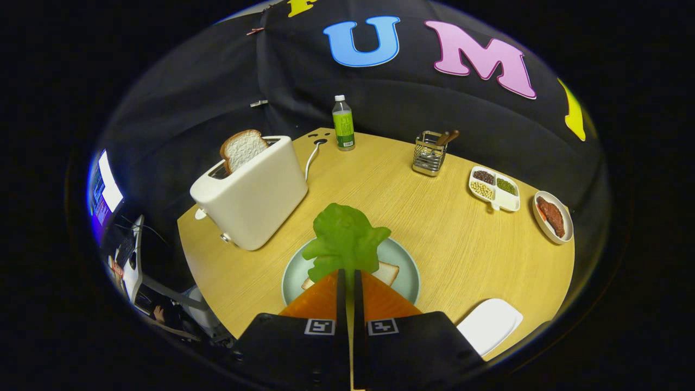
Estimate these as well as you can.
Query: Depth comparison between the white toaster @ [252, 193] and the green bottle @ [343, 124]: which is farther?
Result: The green bottle.
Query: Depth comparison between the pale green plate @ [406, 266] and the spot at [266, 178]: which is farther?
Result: The spot at [266, 178].
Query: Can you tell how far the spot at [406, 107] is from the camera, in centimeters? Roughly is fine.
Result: 51 cm.
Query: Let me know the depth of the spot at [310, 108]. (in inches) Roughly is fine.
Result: 30 in.
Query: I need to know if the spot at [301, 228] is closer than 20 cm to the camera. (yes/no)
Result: No.
